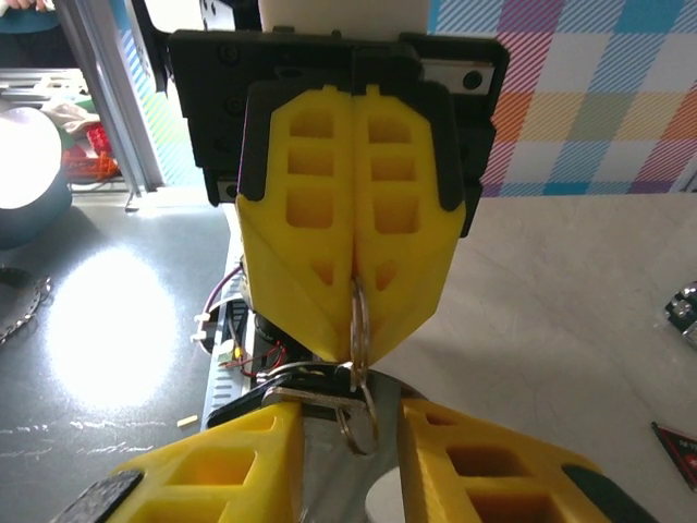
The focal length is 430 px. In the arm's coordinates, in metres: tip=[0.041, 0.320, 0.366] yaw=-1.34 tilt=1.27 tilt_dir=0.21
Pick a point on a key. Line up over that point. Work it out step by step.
Key: at (305, 382)
Going straight down, the gripper lands at: (350, 424)
Error right in the image ≈ -0.010 m
Error up in the image ≈ 0.005 m
Image right, in the arm's axes = (cos(yaw), sin(yaw)) = (cos(-1.34), sin(-1.34)) = (0.229, -0.973)
Image up, in the arm's axes = (-sin(yaw), cos(yaw)) = (0.973, 0.229)
Move = error right · image right + error up · image up = -0.010 · (0.229, -0.973) + 0.005 · (0.973, 0.229) = (0.003, 0.011) m
New position = tip + move = (0.041, 0.320) + (0.003, 0.011) = (0.044, 0.331) m
Length of the move = √(0.003² + 0.011²) = 0.011 m
Lined up before moving (within 0.02 m)? 0.011 < 0.02, so yes
